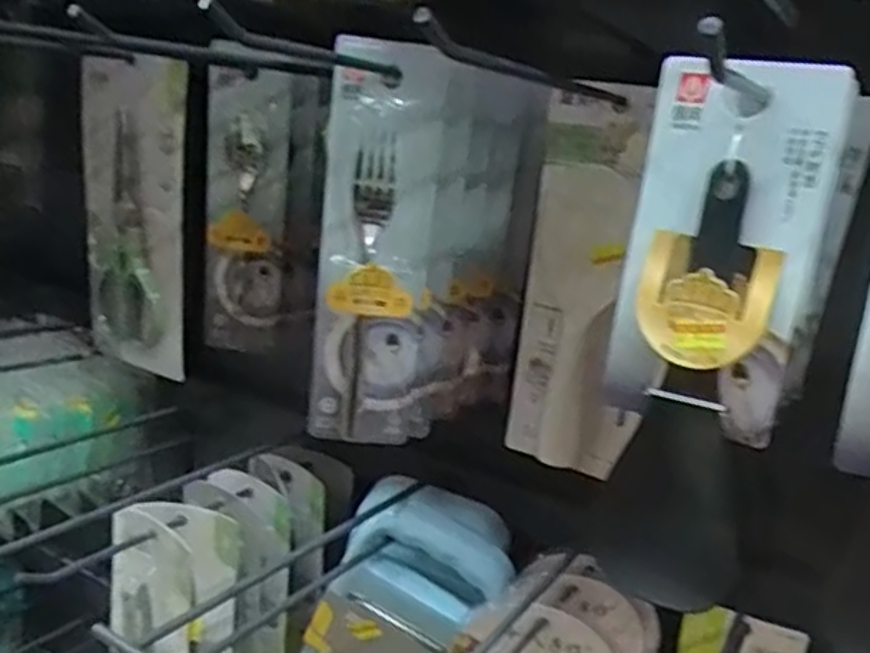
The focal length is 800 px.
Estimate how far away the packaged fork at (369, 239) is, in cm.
49.0
